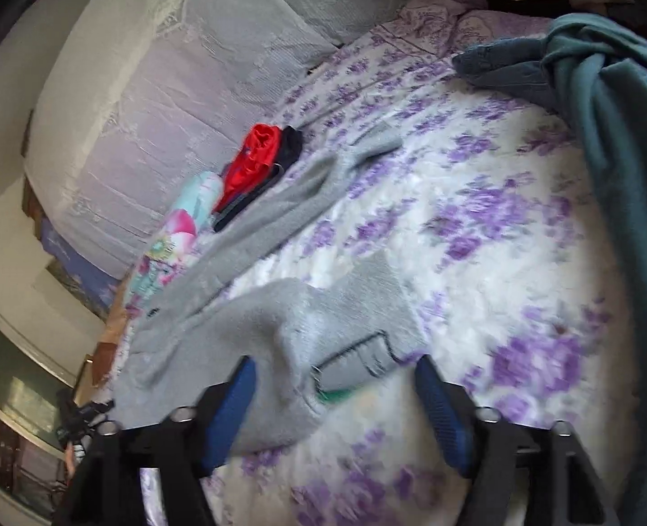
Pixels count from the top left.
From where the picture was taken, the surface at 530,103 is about 0.18m away.
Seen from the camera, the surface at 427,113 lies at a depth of 0.30m.
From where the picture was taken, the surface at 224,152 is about 0.87m away.
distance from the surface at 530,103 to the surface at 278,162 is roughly 0.46m
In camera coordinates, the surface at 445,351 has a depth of 0.11m.
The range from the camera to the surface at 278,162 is 0.53m.
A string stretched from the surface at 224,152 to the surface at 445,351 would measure 0.96m.
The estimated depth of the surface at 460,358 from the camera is 0.10m.
